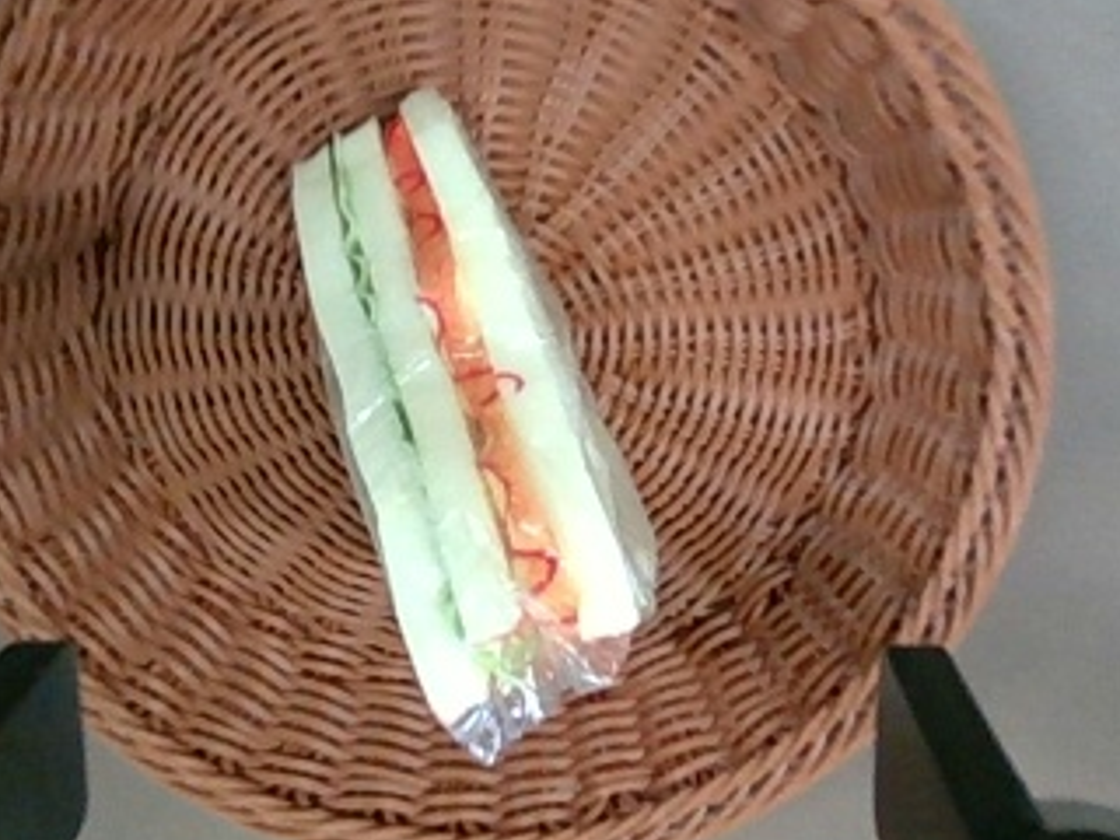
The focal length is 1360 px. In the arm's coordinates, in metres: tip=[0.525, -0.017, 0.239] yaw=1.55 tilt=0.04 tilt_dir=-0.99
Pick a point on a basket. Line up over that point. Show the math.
Basket: at (740, 127)
Going straight down, the gripper lands at: (553, 334)
Offset right in the picture ≈ 0.047 m
Offset up in the picture ≈ 0.041 m
Picture right, in the arm's axes = (cos(yaw), sin(yaw)) = (cos(1.55), sin(1.55)) = (0.021, 1.000)
Picture up, in the arm's axes = (-sin(yaw), cos(yaw)) = (-1.000, 0.021)
Move = offset right * picture right + offset up * picture up = 0.047 * (0.021, 1.000) + 0.041 * (-1.000, 0.021) = (-0.040, 0.048) m
Goal = tip + move = (0.525, -0.017) + (-0.040, 0.048) = (0.485, 0.031) m
Length of the move = sqrt((-0.040)^2 + 0.048^2) = 0.062 m
Lined up already (within 0.02 m)? 0.062 >= 0.02, so no
